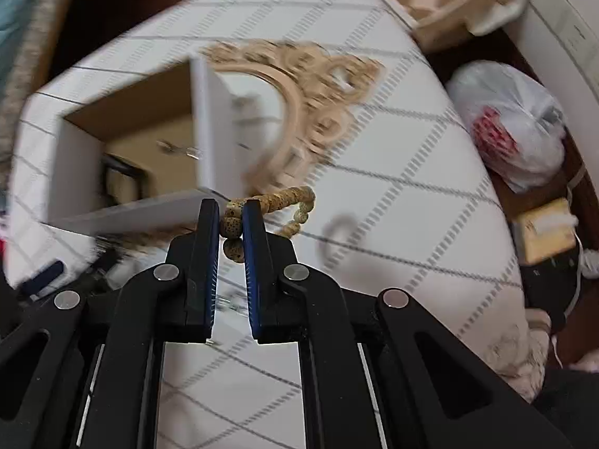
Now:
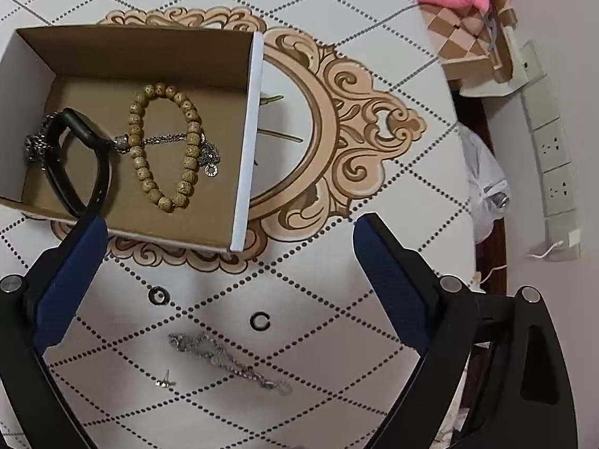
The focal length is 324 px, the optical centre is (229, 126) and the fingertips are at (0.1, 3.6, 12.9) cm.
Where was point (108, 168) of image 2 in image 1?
[143, 186]
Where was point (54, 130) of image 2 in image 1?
[103, 173]
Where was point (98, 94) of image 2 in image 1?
[131, 143]
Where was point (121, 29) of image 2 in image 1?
[122, 92]
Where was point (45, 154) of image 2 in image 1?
[102, 192]
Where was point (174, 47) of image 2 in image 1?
[158, 91]
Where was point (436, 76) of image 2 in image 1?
[385, 23]
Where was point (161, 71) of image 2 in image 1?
[163, 111]
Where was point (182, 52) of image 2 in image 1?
[165, 93]
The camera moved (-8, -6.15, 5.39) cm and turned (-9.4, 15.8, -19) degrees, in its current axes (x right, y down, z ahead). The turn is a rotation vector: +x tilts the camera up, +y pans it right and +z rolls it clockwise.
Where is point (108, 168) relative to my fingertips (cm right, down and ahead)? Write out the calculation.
Same point in image 1: (143, 186)
Lens distortion: small
Corrected for the turn = (143, 186) rotated by (9.4, -15.8, 19) degrees = (32, 86)
Shift in y = 86 - 168 = -82 px
Pixels from centre = 86 - 126 = -40 px
Depth = (focal length * move down - pixels from centre * move ahead) / shift = (324 * (-6.15) - (-40) * 5.39) / (-82) = (-1992.6 - (-215.6)) / (-82) = -1777 / (-82) = 21.7 cm
Right of the camera ~ -8.5 cm
Down from the camera ~ 3.0 cm
Offset = (right, down, depth) - fingertips = (-8.5, 3.0, 21.7) - (0.1, 3.6, 12.9) = (-8.6, -0.6, 8.8) cm
If I closed now, would that point be between the fingertips? no
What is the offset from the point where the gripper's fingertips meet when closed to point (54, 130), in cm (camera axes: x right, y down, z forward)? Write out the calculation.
Same point in image 1: (103, 173)
Lens distortion: significant, but it mostly cancels in the depth
Corrected for the turn = (103, 173) rotated by (9.4, -15.8, 19) degrees = (-15, 56)
Shift in y = 56 - 130 = -74 px
Pixels from centre = 56 - 126 = -70 px
Depth = (focal length * move down - pixels from centre * move ahead) / shift = (324 * (-6.15) - (-70) * 5.39) / (-74) = (-1992.6 - (-377.3)) / (-74) = -1615.3 / (-74) = 21.8 cm
Right of the camera ~ -13.2 cm
Down from the camera ~ 0.3 cm
Offset = (right, down, depth) - fingertips = (-13.2, 0.3, 21.8) - (0.1, 3.6, 12.9) = (-13.3, -3.3, 8.9) cm
If I closed now, would that point be between the fingertips? no
